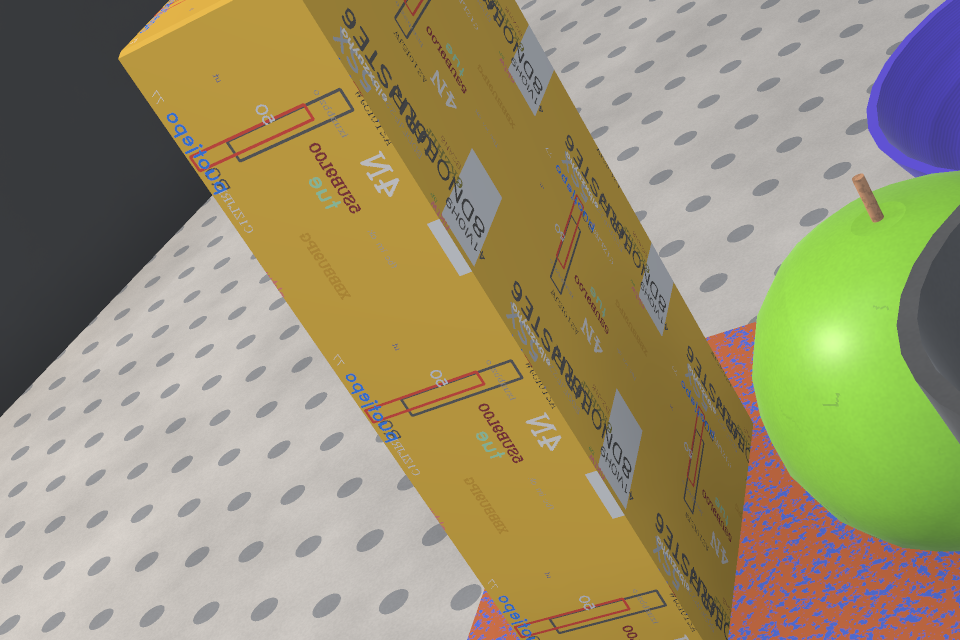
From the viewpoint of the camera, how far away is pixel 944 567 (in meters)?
0.34

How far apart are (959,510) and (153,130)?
619mm

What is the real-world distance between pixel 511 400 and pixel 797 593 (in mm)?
88

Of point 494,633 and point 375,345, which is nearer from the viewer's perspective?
point 375,345

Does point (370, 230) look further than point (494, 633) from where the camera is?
No

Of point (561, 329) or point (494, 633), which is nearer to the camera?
point (561, 329)

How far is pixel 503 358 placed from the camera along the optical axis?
30.9cm

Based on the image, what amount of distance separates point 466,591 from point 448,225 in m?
0.16

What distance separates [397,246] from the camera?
300mm

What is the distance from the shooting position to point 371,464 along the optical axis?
513mm

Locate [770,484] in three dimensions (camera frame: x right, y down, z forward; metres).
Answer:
(0.072, 0.041, 0.392)

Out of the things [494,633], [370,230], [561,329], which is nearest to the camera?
[370,230]

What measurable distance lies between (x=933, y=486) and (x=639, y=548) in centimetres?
6.2

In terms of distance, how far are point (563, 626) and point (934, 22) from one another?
0.23 m

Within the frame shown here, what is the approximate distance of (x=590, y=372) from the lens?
1.093ft

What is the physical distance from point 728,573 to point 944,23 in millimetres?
200

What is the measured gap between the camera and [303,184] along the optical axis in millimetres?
297

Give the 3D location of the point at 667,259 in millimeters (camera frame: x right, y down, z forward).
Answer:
(62, -20, 523)

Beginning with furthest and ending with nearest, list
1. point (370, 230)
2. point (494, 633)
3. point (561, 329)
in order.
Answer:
point (494, 633)
point (561, 329)
point (370, 230)

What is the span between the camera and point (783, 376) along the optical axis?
0.32m

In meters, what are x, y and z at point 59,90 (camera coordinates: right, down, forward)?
(-0.212, -0.116, 0.803)

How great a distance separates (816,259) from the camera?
1.048 feet

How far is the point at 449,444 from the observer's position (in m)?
0.32
